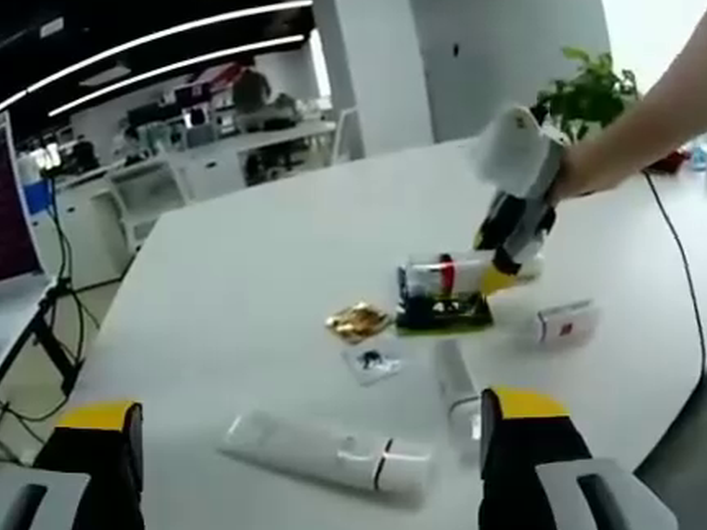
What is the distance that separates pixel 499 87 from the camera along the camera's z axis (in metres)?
2.691

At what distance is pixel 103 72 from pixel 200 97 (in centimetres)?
170.8

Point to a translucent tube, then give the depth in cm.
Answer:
[452,378], 29.3 cm

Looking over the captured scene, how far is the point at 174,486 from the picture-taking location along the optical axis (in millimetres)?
239

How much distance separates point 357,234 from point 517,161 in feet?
1.390

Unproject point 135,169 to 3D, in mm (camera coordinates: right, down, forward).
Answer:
(-1254, -543, 1664)

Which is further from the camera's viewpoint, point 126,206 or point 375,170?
point 126,206

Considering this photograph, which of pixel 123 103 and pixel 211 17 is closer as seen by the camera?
pixel 211 17

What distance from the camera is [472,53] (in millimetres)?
2782

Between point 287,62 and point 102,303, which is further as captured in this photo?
point 287,62

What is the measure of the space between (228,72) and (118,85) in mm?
1771

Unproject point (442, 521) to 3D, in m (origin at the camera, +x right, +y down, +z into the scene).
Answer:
(0.073, 0.191, 0.201)

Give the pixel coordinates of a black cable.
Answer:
[688, 275]

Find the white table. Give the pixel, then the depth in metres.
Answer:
(236,272), 0.603 metres

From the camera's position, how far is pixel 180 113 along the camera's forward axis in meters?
4.214

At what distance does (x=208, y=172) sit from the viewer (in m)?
2.209

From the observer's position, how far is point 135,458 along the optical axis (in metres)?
0.075

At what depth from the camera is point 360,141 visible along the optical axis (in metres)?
2.879

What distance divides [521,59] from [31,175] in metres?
5.300

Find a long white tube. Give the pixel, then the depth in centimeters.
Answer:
(331, 450), 25.5 centimeters

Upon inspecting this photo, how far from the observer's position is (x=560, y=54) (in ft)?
6.459
